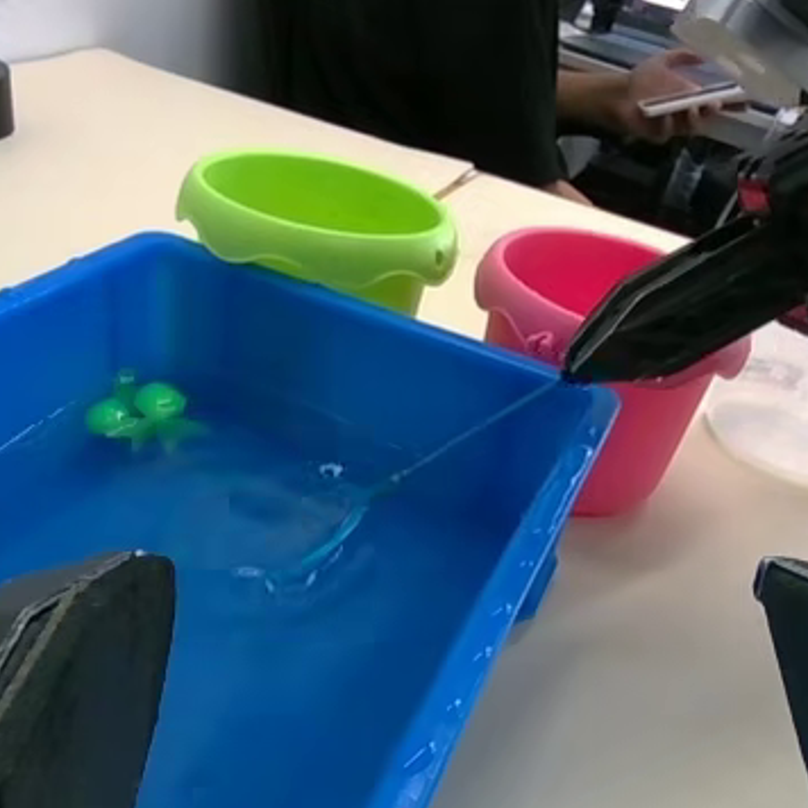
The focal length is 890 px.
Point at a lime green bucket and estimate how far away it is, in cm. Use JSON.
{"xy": [303, 198], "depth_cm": 40.6}
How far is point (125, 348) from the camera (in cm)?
34.7
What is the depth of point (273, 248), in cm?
33.8
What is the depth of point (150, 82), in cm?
78.9
